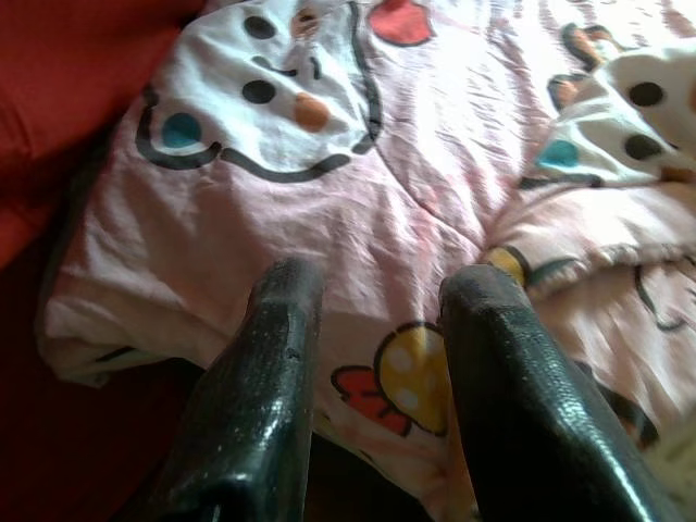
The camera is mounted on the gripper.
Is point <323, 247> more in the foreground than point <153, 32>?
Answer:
Yes.
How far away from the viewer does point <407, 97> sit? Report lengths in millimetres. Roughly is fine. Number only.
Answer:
335
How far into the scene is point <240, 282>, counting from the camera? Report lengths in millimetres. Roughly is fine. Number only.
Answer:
271
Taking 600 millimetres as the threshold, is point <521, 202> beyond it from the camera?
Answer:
No.
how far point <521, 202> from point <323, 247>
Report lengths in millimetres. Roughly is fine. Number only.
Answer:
125
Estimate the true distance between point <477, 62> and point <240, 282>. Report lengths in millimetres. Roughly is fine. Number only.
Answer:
280
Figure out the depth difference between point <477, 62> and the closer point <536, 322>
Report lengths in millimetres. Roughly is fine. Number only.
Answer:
308
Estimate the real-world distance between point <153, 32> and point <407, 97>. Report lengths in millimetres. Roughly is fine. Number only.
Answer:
195
